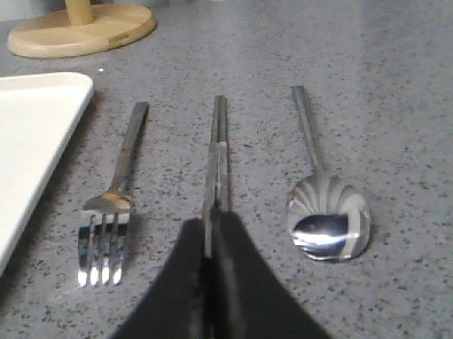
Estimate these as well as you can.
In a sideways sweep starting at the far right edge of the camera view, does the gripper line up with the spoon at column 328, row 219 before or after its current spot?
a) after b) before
b)
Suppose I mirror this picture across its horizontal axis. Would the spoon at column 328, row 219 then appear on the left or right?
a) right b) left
a)
